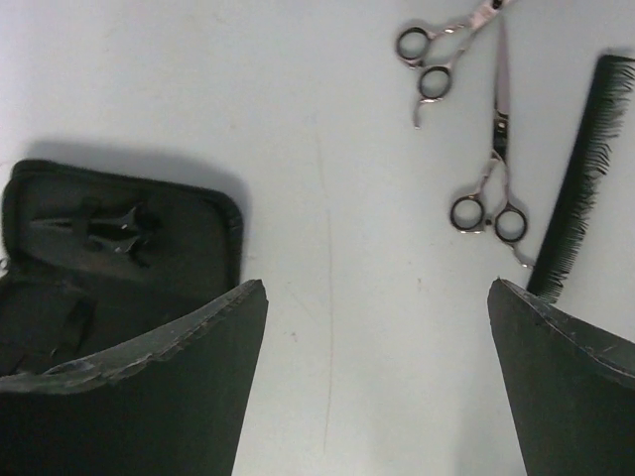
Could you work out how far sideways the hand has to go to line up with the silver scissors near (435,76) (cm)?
4.0 centimetres right
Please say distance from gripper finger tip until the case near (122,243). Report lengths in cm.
26.8 centimetres
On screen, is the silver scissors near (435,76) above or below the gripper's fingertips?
above
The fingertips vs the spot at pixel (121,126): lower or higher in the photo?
lower
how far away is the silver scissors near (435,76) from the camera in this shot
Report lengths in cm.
29.9 centimetres
